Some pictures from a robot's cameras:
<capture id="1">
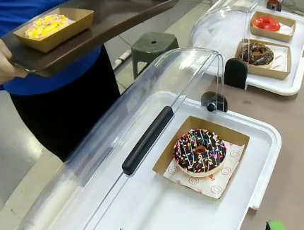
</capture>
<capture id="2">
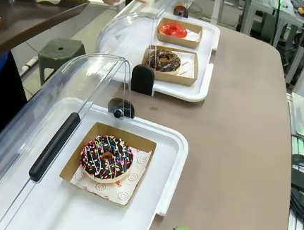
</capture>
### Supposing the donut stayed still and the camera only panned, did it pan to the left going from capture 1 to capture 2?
No.

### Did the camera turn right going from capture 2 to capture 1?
No.

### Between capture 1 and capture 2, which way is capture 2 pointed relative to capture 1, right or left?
Right.

